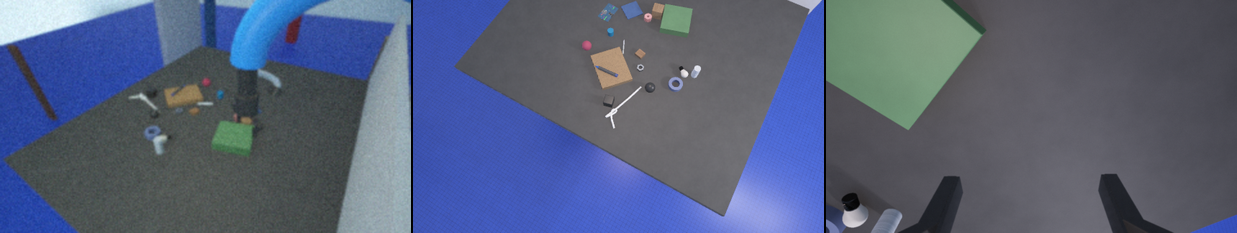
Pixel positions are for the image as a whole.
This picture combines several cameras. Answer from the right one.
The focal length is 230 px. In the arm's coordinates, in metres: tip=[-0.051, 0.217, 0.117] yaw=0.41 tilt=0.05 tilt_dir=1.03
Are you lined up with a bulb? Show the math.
Bulb: pixel (853, 210)
Going straight down, the gripper lands at: (1022, 76)
Error right in the picture ≈ -0.227 m
Error up in the picture ≈ -0.172 m
Picture right, in the arm's axes = (cos(yaw), sin(yaw)) = (cos(0.41), sin(0.41)) = (0.917, 0.399)
Picture up, in the arm's axes = (-sin(yaw), cos(yaw)) = (-0.399, 0.917)
Move = error right × picture right + error up × picture up = -0.227 × (0.917, 0.399) + (-0.172) × (-0.399, 0.917) = (-0.140, -0.248) m
Target = tip + move = (-0.051, 0.217) + (-0.140, -0.248) = (-0.191, -0.031) m
Length of the move = √((-0.140)² + (-0.248)²) = 0.285 m
Lined up (within 0.02 m)? 0.285 ≥ 0.02, so no
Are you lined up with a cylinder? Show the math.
Cylinder: pixel (888, 222)
Going straight down, the gripper lands at: (1022, 76)
Error right in the picture ≈ -0.190 m
Error up in the picture ≈ -0.196 m
Picture right, in the arm's axes = (cos(yaw), sin(yaw)) = (cos(0.41), sin(0.41)) = (0.917, 0.399)
Picture up, in the arm's axes = (-sin(yaw), cos(yaw)) = (-0.399, 0.917)
Move = error right × picture right + error up × picture up = -0.190 × (0.917, 0.399) + (-0.196) × (-0.399, 0.917) = (-0.096, -0.256) m
Target = tip + move = (-0.051, 0.217) + (-0.096, -0.256) = (-0.147, -0.039) m
Length of the move = √((-0.096)² + (-0.256)²) = 0.273 m
Lined up (within 0.02 m)? 0.273 ≥ 0.02, so no
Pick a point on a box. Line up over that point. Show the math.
Box: pixel (896, 51)
Going straight down, the gripper lands at: (1022, 76)
Error right in the picture ≈ -0.110 m
Error up in the picture ≈ 0.035 m
Picture right, in the arm's axes = (cos(yaw), sin(yaw)) = (cos(0.41), sin(0.41)) = (0.917, 0.399)
Picture up, in the arm's axes = (-sin(yaw), cos(yaw)) = (-0.399, 0.917)
Move = error right × picture right + error up × picture up = -0.110 × (0.917, 0.399) + 0.035 × (-0.399, 0.917) = (-0.115, -0.012) m
Target = tip + move = (-0.051, 0.217) + (-0.115, -0.012) = (-0.166, 0.205) m
Length of the move = √((-0.115)² + (-0.012)²) = 0.116 m
Lined up before moving (within 0.02 m)? 0.116 ≥ 0.02, so no
